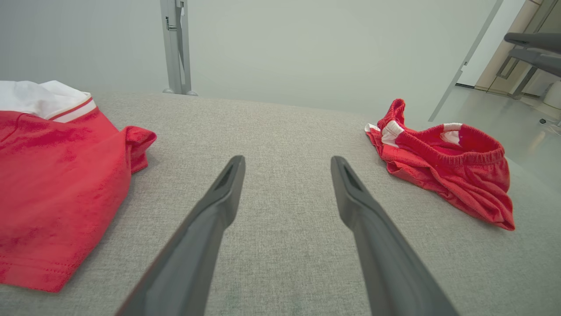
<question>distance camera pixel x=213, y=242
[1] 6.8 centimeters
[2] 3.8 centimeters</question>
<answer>[1] 6.8 centimeters</answer>
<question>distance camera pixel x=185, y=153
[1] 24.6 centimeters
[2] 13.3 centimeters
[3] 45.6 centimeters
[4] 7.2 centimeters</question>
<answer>[1] 24.6 centimeters</answer>
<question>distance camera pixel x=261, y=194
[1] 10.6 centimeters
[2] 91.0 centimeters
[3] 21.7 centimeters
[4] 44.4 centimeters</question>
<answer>[3] 21.7 centimeters</answer>
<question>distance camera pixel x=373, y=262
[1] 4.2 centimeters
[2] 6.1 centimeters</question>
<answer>[2] 6.1 centimeters</answer>
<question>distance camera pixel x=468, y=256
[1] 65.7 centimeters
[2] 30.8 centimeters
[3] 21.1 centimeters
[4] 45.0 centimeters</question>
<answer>[3] 21.1 centimeters</answer>
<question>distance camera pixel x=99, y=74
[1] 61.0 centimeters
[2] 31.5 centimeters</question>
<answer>[1] 61.0 centimeters</answer>
